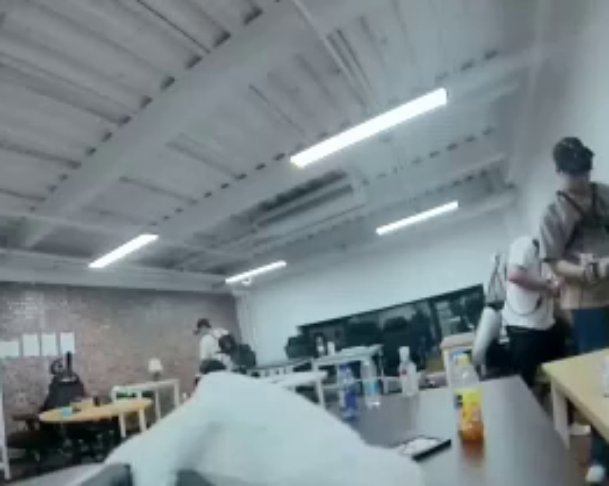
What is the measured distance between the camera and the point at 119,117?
8.110 feet

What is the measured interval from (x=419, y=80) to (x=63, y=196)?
3.552 m

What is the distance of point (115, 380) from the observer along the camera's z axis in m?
4.207

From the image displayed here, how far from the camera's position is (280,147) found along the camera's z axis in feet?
12.424

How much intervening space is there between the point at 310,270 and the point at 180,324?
7.892 feet

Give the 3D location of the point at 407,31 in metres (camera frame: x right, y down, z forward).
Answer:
(0.888, -1.603, 2.717)

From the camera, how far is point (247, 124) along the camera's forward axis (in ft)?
10.544

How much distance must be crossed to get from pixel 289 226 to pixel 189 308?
8.368 feet

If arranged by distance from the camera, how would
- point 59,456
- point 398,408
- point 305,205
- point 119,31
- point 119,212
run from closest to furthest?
point 398,408 < point 119,31 < point 59,456 < point 119,212 < point 305,205

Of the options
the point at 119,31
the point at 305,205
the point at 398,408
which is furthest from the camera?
the point at 305,205

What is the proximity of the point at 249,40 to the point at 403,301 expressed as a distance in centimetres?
443.9

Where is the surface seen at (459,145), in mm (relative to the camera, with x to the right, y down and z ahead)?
(2083, -1273, 4895)

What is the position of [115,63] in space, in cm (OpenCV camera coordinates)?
(-115.1, -125.0, 200.1)

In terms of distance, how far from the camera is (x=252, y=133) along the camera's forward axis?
11.069 ft

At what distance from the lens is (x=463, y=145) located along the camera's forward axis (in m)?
4.870

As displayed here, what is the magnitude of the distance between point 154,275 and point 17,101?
141.71 inches

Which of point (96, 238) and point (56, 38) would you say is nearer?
point (56, 38)

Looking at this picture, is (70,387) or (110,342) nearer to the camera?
(70,387)

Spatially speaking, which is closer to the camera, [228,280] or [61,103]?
[61,103]

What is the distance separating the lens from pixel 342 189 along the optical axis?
4702 mm

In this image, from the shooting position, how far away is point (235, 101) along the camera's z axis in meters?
2.865

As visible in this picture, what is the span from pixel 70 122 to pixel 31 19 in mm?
986

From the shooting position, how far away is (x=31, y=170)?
2.560 meters
